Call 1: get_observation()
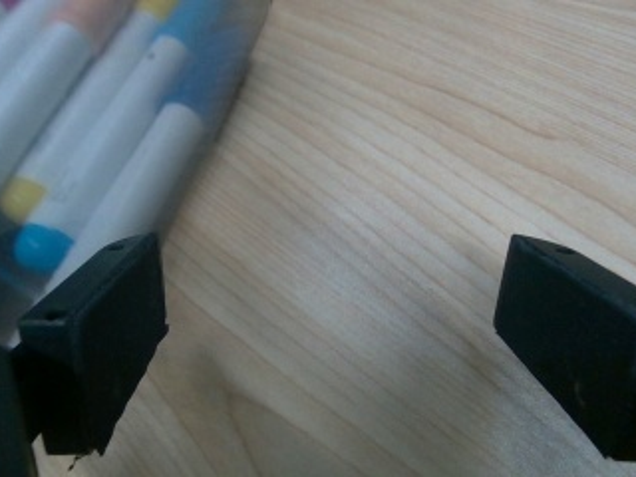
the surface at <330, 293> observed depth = 12.0cm
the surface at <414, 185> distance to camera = 13.9cm
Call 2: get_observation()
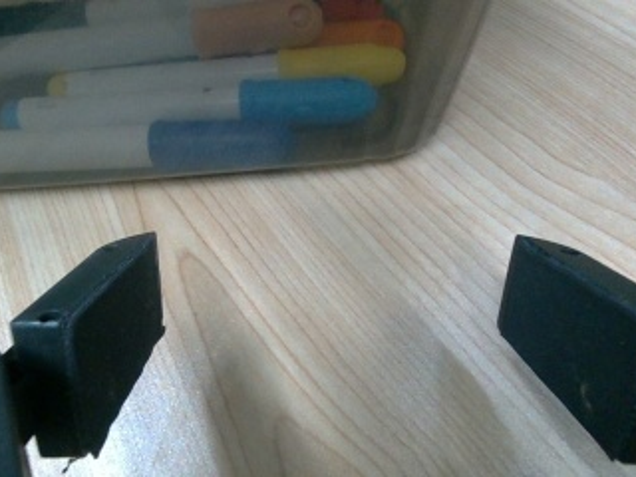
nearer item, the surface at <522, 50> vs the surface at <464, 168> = The surface at <464, 168>
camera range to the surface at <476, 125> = 16.7cm
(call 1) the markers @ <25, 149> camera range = 11.9cm
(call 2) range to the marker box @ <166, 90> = 13.0cm
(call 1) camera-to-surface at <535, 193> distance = 13.7cm
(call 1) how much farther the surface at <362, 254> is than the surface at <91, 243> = 2.5cm
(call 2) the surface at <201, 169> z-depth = 15.0cm
